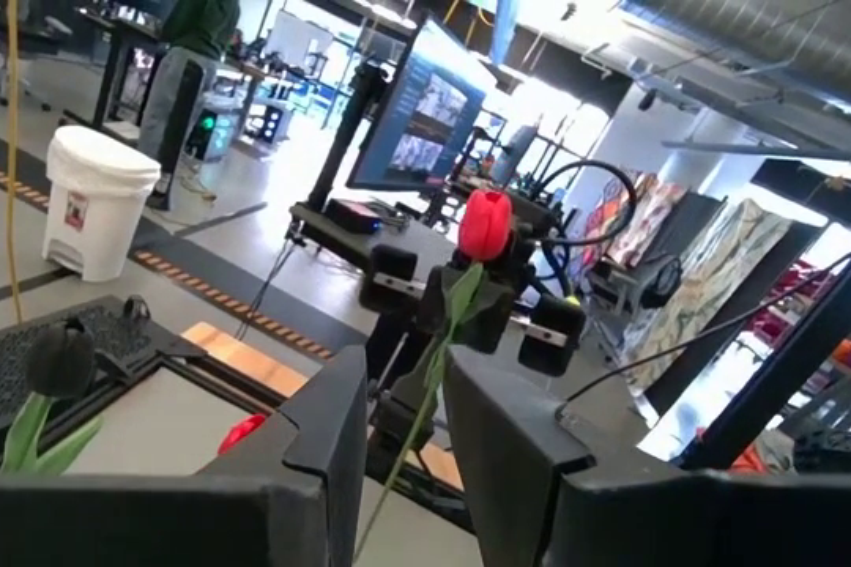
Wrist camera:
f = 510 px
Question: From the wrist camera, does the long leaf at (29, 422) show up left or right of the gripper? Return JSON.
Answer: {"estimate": "left"}

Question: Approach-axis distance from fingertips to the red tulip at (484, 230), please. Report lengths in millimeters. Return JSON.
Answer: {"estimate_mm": 233}

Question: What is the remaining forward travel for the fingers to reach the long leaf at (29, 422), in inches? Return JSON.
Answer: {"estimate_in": 5.9}

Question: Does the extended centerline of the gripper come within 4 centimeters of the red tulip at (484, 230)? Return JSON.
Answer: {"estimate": false}

